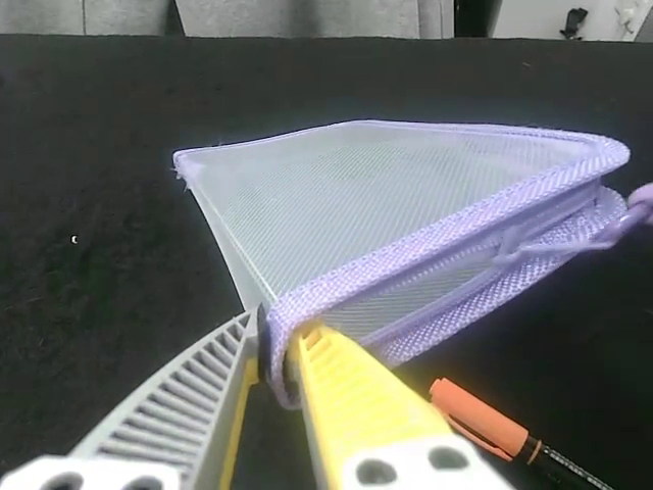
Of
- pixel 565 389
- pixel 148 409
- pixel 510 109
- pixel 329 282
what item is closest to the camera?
pixel 148 409

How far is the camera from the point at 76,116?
1.139 feet

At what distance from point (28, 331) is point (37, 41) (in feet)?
1.00

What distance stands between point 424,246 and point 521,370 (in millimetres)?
116

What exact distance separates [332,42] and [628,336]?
299mm

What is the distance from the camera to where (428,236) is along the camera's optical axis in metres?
0.14

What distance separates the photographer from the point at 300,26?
0.50m

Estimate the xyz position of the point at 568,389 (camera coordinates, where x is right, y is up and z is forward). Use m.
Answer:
(0.114, -0.067, 0.208)

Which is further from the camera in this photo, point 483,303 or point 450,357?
point 450,357

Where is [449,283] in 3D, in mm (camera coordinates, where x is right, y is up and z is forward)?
(43, -14, 147)

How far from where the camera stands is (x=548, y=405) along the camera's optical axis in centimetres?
20.4

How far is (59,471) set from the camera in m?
0.07

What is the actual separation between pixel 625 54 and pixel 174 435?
416mm

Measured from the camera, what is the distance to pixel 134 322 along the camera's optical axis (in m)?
0.24

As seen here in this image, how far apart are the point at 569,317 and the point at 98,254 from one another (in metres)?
0.25

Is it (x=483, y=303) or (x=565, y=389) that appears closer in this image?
(x=483, y=303)

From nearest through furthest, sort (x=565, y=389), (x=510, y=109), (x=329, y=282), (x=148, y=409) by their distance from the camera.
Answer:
1. (x=148, y=409)
2. (x=329, y=282)
3. (x=565, y=389)
4. (x=510, y=109)

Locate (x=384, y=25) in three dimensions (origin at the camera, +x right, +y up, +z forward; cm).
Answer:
(7.4, 22.7, 49.6)

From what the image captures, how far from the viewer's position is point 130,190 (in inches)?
11.71

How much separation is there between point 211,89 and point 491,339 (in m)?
0.27

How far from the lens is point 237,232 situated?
0.676 ft

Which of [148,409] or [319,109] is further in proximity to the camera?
[319,109]

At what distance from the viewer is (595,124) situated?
0.31 meters
